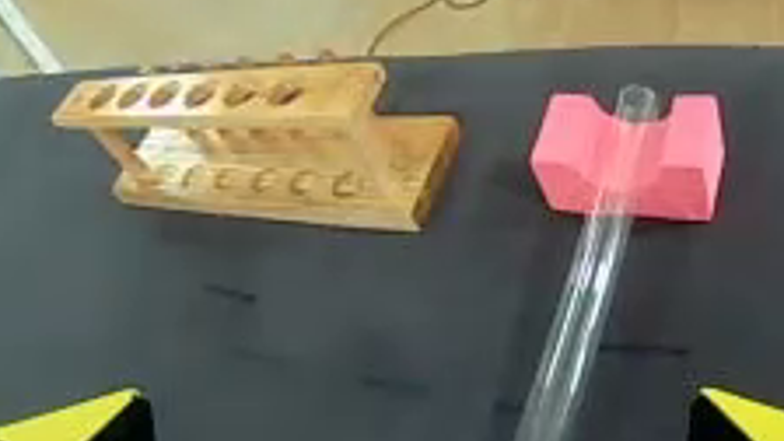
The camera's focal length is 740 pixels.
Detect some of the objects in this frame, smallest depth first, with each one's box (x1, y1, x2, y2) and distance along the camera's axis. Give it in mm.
pink foam block: [532, 94, 724, 220], 295 mm
wooden test tube rack: [52, 63, 458, 231], 422 mm

